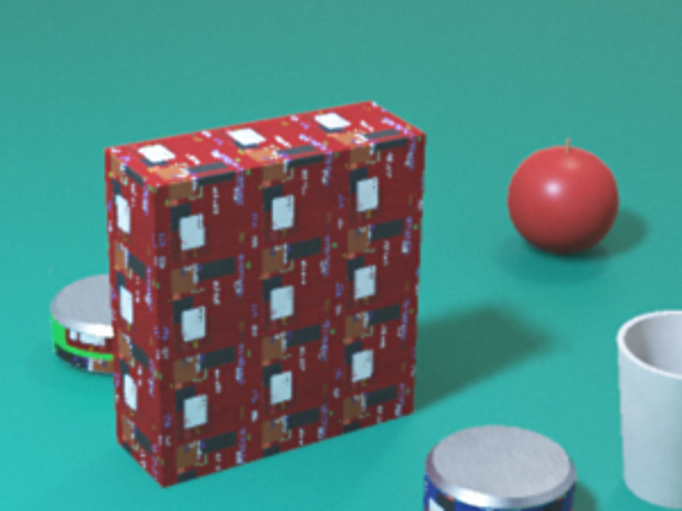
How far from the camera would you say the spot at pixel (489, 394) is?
112.6 cm
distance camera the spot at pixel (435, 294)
125.6 cm
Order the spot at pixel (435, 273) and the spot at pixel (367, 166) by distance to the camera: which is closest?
the spot at pixel (367, 166)
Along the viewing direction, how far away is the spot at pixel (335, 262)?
102.2 cm
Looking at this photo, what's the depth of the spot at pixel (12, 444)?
106.1 cm
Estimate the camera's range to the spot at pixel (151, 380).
99.8 cm
